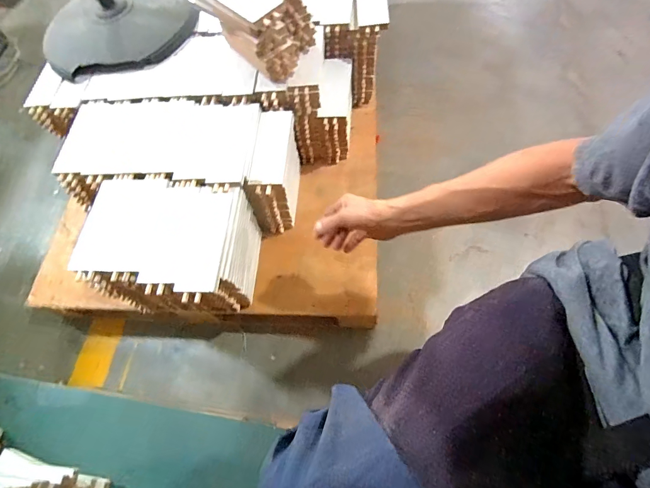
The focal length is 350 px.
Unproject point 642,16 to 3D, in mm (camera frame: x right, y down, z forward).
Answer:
(1077, -771, 1197)

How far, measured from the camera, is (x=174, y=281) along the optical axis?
552 millimetres

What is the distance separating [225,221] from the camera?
0.60m

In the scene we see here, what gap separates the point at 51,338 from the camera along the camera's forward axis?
0.95 metres

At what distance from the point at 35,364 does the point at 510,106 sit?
4.998 ft

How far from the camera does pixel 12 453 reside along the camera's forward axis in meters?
0.64

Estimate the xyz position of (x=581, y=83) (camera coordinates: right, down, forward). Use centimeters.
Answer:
(77.0, -48.2, 106.0)

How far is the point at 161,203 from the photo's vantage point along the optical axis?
0.63m

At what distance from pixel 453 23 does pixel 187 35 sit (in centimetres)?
97.4

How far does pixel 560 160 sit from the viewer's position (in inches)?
14.65

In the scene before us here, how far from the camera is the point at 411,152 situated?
3.448ft

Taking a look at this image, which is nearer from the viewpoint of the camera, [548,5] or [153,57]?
[153,57]

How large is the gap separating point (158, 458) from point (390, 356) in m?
0.51

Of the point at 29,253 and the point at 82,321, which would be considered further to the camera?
the point at 29,253

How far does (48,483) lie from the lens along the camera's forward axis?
1.764 ft

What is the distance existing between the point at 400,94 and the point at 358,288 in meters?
0.72

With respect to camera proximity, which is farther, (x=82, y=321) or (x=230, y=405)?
(x=82, y=321)

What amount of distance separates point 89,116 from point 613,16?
1.65m

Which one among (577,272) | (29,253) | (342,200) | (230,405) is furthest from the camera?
(29,253)

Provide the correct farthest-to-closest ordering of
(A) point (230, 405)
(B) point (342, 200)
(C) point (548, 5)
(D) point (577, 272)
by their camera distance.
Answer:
(C) point (548, 5) > (A) point (230, 405) > (B) point (342, 200) > (D) point (577, 272)

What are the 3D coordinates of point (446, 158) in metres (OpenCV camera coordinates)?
(0.361, -0.253, 1.042)

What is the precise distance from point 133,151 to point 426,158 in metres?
0.77

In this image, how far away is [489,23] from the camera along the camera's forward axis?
4.192 feet
